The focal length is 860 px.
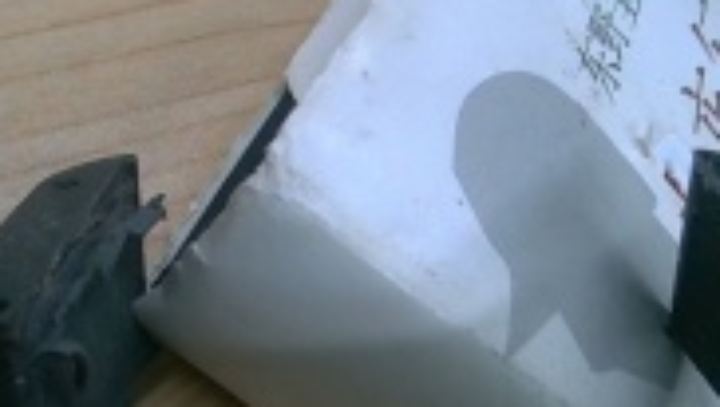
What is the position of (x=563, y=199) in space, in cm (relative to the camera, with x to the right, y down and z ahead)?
(2.3, -0.1, 9.8)

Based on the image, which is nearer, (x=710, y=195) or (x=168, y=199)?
(x=710, y=195)

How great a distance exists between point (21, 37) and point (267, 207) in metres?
0.066

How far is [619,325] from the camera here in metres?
0.094

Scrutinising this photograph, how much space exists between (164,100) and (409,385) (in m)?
0.069

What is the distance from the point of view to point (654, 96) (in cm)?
12.7

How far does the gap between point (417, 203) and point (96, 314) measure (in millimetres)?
32

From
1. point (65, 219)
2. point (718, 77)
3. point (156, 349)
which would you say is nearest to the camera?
point (65, 219)

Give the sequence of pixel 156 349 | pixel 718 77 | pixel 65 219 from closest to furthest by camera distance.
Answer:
pixel 65 219
pixel 156 349
pixel 718 77

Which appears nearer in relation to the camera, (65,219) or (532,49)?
(65,219)

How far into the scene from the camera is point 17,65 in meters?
0.120

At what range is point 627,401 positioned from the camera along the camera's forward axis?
0.292ft

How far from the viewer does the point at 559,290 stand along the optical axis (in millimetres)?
91

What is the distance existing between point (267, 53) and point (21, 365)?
9.7 centimetres

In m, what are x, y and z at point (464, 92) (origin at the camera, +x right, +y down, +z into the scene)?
(0.012, -0.013, 0.097)

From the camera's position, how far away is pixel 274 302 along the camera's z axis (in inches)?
3.19

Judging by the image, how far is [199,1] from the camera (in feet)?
0.486

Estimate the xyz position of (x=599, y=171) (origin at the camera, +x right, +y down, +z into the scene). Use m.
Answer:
(0.029, -0.004, 0.105)

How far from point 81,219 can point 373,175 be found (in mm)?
28

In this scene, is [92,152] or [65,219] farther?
[92,152]

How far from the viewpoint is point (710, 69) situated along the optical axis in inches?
5.84

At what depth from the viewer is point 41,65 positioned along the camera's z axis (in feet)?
0.401
